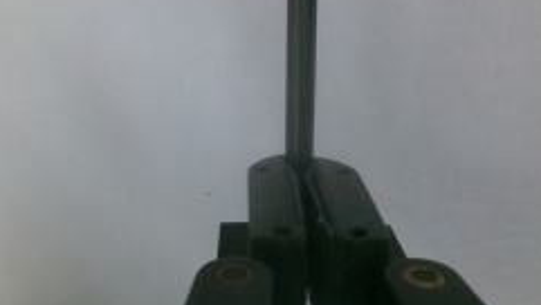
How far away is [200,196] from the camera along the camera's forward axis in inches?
5.66

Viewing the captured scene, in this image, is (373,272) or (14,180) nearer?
(373,272)

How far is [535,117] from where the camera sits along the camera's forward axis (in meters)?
0.133

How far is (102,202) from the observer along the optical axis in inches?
5.81

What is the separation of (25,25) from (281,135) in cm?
9.0

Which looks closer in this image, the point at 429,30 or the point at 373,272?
the point at 373,272

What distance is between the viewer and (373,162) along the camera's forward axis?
0.138m

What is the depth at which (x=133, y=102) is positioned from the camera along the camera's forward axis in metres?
0.149

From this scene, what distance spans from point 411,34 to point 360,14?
0.016 m

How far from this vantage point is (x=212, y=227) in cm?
14.2

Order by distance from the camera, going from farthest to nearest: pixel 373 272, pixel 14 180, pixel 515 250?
pixel 14 180
pixel 515 250
pixel 373 272

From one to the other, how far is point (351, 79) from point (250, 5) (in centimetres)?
3.7

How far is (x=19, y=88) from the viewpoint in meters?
0.154

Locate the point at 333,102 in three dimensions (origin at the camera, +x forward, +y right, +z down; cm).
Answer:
(14.1, 1.8, -1.4)

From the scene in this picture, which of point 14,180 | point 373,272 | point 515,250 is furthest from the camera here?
point 14,180

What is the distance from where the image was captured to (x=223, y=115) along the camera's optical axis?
14.5 centimetres

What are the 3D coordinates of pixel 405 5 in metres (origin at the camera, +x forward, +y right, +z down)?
(0.140, 0.038, -0.041)

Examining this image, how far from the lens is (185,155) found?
145 millimetres

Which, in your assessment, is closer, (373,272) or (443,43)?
(373,272)

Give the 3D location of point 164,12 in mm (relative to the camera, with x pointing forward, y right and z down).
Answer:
(149, -32, -43)

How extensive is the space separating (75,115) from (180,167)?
1.50 inches

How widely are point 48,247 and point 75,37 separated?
0.067 meters

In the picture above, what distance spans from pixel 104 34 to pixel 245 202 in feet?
0.225
